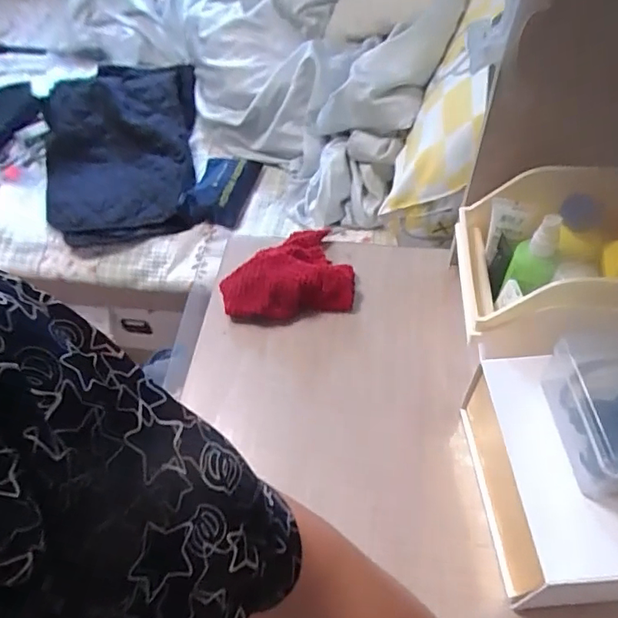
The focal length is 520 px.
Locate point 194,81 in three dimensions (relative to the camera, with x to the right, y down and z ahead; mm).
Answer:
(-308, -612, 1391)

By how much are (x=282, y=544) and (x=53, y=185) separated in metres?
1.238

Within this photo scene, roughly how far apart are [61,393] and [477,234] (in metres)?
0.488

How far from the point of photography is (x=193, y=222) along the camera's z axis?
3.824ft

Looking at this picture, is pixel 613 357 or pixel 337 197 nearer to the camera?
pixel 613 357

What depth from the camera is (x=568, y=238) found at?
19.95 inches

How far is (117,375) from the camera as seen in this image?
233mm

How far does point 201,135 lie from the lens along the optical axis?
4.474ft

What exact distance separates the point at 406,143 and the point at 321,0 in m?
0.637

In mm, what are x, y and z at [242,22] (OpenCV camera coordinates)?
(-161, -695, 1259)

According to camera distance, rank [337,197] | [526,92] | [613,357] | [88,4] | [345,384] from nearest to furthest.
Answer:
[613,357] < [526,92] < [345,384] < [337,197] < [88,4]

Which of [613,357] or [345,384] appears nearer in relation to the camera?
[613,357]

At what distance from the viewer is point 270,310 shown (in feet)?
2.034

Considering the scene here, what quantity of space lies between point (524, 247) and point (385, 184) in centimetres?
63.9

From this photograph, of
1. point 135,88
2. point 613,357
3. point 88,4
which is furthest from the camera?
point 88,4

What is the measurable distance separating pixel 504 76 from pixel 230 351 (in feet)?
1.323

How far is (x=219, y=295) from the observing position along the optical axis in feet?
2.128

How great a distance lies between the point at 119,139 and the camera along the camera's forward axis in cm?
132.2

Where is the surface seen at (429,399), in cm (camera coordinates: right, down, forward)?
(13.6, 10.2, 58.4)

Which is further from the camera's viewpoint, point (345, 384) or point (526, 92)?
point (345, 384)

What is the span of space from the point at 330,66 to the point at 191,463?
1.097 metres

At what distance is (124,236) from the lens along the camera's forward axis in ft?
3.888

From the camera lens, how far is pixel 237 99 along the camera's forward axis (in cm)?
123.7
